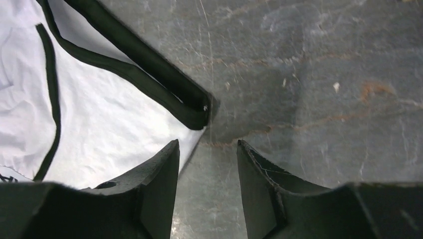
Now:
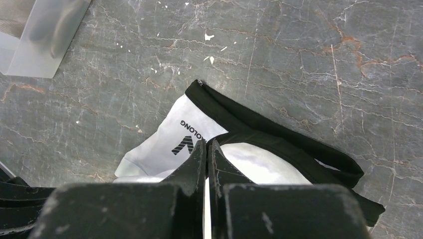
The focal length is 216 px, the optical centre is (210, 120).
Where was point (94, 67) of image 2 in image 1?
out of view
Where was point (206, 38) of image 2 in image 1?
out of view
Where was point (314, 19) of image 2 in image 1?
out of view
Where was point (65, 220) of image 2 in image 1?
on the gripper
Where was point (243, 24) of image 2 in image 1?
out of view
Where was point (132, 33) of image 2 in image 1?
out of view
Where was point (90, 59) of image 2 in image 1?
out of view
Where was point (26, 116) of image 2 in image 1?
out of view
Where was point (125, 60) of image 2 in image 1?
out of view
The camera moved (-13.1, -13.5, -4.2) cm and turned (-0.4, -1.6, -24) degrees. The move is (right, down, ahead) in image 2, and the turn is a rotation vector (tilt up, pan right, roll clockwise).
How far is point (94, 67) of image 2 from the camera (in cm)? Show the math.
In image 1: out of view, so can't triangulate
Estimated depth ≈ 29.3 cm
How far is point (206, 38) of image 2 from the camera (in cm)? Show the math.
In image 1: out of view, so can't triangulate
Estimated depth ≈ 23.5 cm
